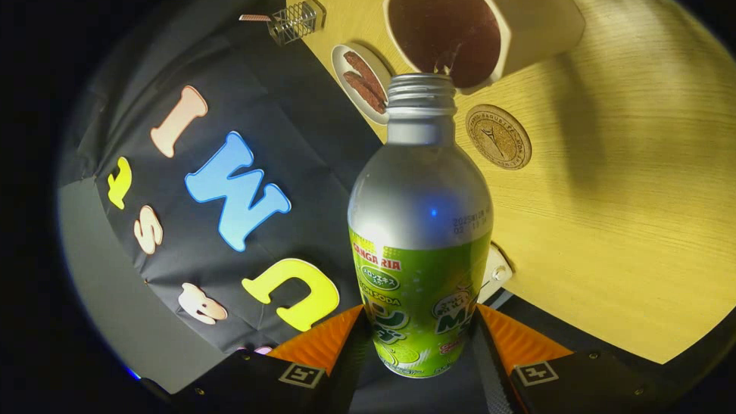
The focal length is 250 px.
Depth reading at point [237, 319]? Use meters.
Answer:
~0.82 m
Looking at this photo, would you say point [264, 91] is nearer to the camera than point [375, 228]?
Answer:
No
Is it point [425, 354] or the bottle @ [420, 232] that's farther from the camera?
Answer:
Point [425, 354]
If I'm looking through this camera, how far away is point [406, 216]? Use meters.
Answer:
~0.08 m
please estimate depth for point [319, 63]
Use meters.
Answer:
~0.67 m
